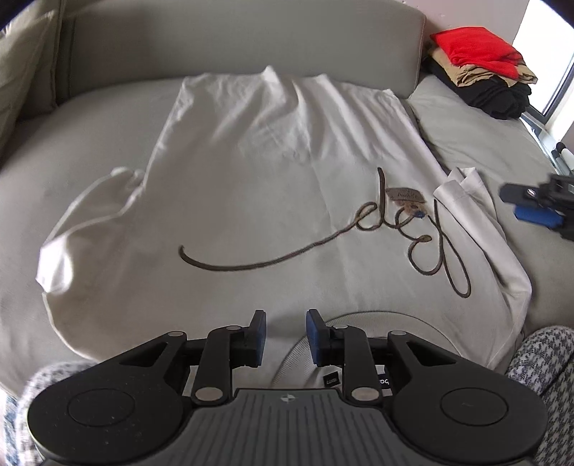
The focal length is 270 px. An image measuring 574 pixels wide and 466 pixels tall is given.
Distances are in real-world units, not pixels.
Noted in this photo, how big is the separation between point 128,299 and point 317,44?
0.590 meters

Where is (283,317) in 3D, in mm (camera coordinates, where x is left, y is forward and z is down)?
(3, 183, 45)

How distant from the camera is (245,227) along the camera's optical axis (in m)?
0.230

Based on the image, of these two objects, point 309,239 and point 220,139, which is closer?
point 309,239

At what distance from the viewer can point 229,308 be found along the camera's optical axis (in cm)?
18.3

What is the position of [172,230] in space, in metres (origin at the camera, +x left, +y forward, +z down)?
(0.102, 0.219, -0.020)

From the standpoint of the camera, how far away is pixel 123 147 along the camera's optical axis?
28.9 centimetres

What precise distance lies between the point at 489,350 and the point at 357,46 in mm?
610

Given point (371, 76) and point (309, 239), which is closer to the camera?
point (309, 239)

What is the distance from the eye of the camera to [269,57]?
462 mm

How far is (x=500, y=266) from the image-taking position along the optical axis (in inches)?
9.72

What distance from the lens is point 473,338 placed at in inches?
7.12

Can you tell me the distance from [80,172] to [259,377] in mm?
330

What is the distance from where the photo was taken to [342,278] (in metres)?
0.207

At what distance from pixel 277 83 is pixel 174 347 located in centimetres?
50.4

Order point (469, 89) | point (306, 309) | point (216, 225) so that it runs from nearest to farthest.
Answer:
point (306, 309) → point (216, 225) → point (469, 89)

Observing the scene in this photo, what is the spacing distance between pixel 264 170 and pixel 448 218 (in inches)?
8.92

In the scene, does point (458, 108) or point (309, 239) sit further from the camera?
point (458, 108)

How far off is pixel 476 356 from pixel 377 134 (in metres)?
0.337

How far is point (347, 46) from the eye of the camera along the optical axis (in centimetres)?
44.2

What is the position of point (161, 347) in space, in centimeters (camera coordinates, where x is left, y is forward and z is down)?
(4.6, 8.4, 3.4)

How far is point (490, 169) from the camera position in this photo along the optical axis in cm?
31.4

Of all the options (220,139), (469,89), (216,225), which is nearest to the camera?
(216,225)
